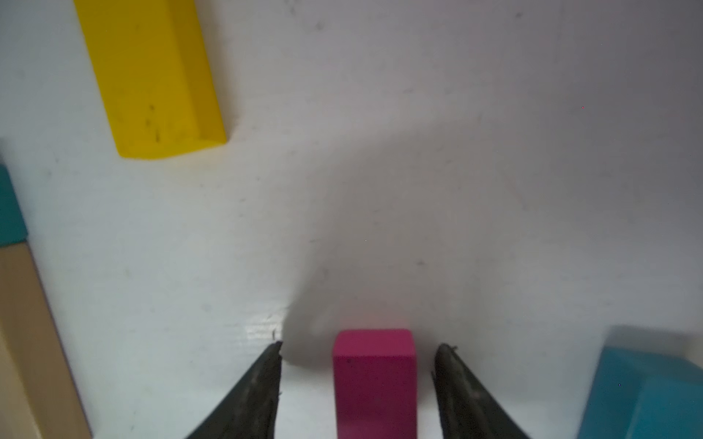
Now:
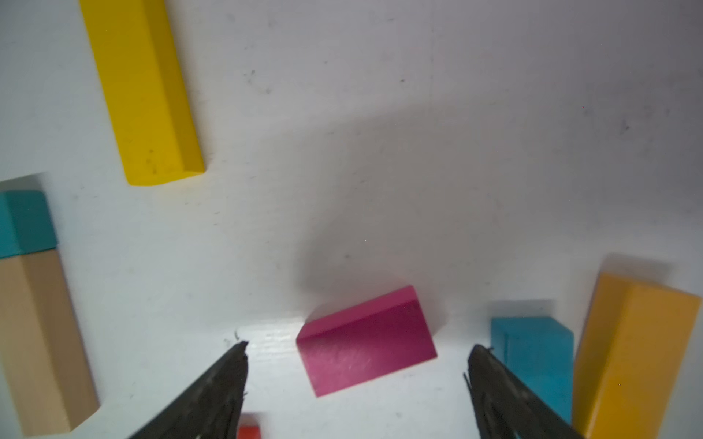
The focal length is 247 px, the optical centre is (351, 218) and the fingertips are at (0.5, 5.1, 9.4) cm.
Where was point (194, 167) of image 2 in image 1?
[214, 134]
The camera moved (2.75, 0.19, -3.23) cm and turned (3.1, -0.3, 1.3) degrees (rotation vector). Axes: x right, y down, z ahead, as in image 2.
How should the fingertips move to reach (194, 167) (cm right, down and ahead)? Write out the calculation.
In image 1: (214, 134)
Lens distortion: small
With the camera's turn undone = (214, 134) rotated by (-3.1, 0.3, -1.3) degrees = (216, 152)
Disparity in x = 216 - 194 = 22 px
Pixels from centre = 216 - 351 = -135 px
Depth = (focal length * move right - pixels from centre * move ahead) / disparity = (247 * 2.75 - (-135) * (-3.23)) / 22 = (679.25 - 436.05) / 22 = 243.2 / 22 = 11.1 cm
Right of the camera ~ -7.1 cm
Down from the camera ~ -2.1 cm
From the fingertips = (right, down, depth) - fingertips = (-7.1, -2.1, 11.1) - (0.5, 5.1, 9.4) = (-7.6, -7.2, 1.7) cm
Between the fingers? no
